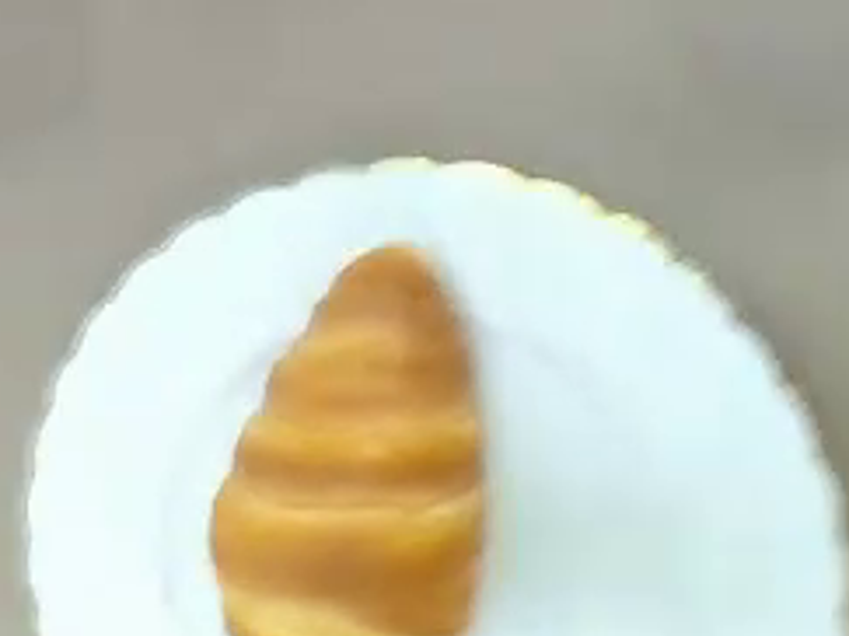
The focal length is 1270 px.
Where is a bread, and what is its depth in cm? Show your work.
Position in the image: (351, 508)
Edge pixels: (218, 502), (481, 539)
Apparent size = sqrt((481 - 218)^2 + (539 - 502)^2) = 266 px
Real size: about 6.3 cm
Distance = focal length * real size / apparent size = 1270 * 6.3 / 266 = 30.1 cm
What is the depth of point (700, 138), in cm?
28.9
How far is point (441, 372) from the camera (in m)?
0.292
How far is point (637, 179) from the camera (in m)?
0.296
